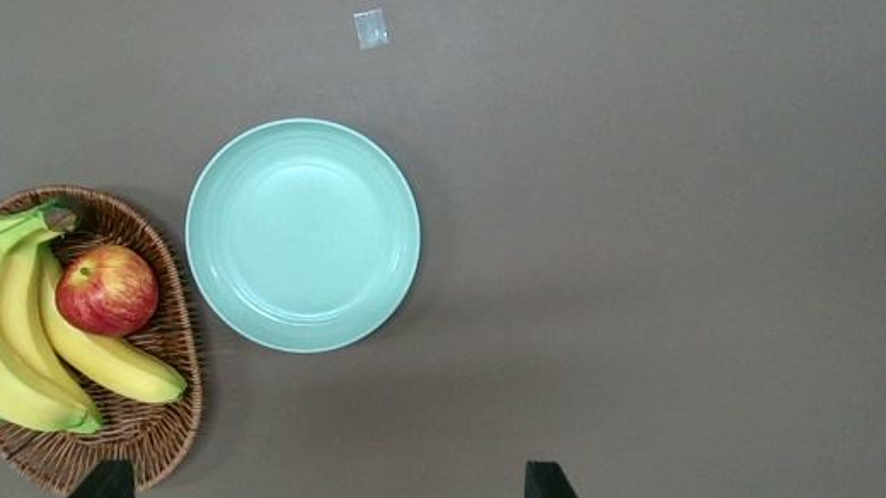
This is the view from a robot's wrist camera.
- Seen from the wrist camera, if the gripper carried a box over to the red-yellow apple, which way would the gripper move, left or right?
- left
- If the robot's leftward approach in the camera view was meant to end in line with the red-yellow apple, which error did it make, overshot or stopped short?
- stopped short
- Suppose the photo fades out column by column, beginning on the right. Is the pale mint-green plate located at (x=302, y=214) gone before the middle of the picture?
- no
